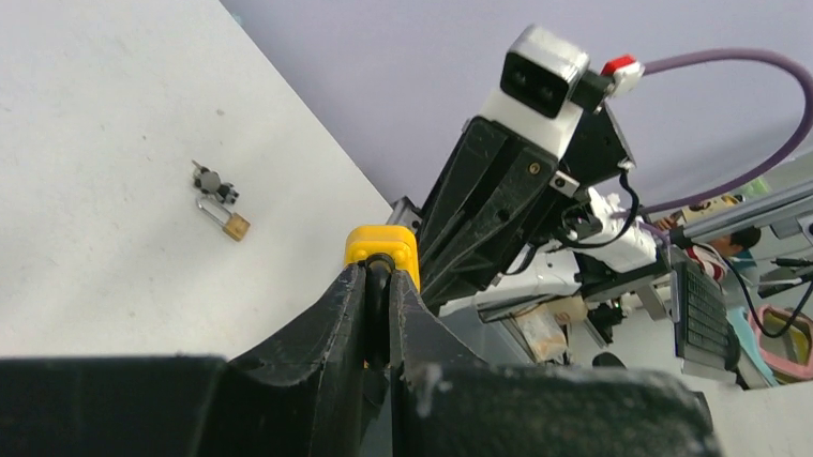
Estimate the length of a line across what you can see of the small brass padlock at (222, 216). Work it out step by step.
Actual size: about 7.1 cm
Endpoints: (198, 198), (244, 233)
Size in pixels = sqrt((244 - 198)^2 + (233 - 198)^2) = 58 px
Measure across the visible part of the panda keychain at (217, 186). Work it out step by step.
Actual size: about 6.0 cm
Endpoints: (193, 174), (237, 197)
Size in pixels = sqrt((237 - 193)^2 + (197 - 174)^2) = 50 px
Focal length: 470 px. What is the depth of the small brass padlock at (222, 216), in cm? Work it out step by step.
Distance from the camera = focal length * actual size / size in pixels = 470 * 7.1 / 58 = 57.5 cm
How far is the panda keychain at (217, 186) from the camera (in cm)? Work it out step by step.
Distance from the camera = focal length * actual size / size in pixels = 470 * 6.0 / 50 = 56.4 cm
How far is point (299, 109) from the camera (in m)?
0.810
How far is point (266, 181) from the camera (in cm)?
68.0
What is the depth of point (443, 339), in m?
0.087
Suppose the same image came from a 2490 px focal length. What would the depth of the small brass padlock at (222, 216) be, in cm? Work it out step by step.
Distance from the camera = focal length * actual size / size in pixels = 2490 * 7.1 / 58 = 304.8 cm
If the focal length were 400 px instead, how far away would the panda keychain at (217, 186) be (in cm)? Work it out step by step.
Distance from the camera = focal length * actual size / size in pixels = 400 * 6.0 / 50 = 48.0 cm
